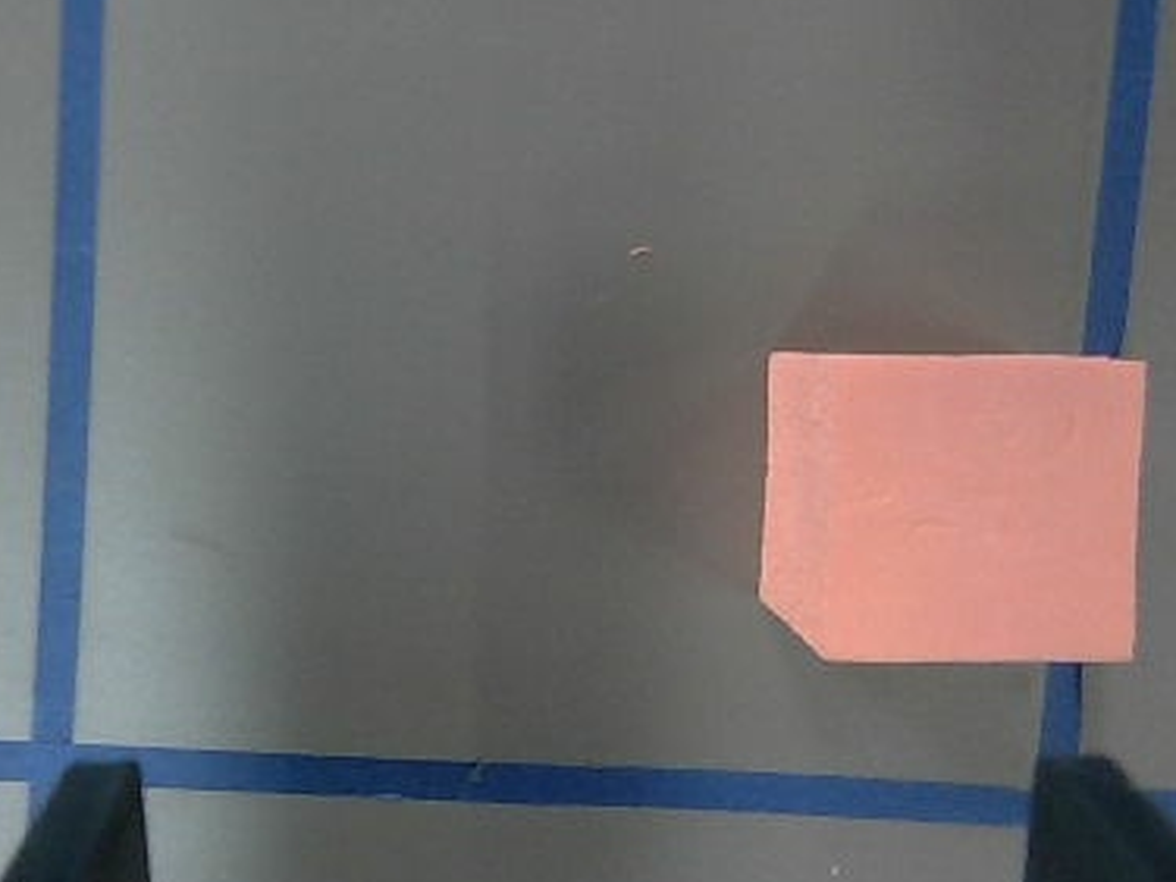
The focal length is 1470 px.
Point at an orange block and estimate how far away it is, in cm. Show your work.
Pixel: (948, 497)
Edge pixels: (767, 506), (1137, 510)
Span in pixels = √((1137 − 767)² + (510 − 506)²) = 370 px
Physical span ≈ 7.7 cm
Depth = focal length × physical span / span in pixels = 1470 × 7.7 / 370 = 30.6 cm
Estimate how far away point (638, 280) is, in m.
0.342
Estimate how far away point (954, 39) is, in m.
0.337
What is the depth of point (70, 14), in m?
0.333
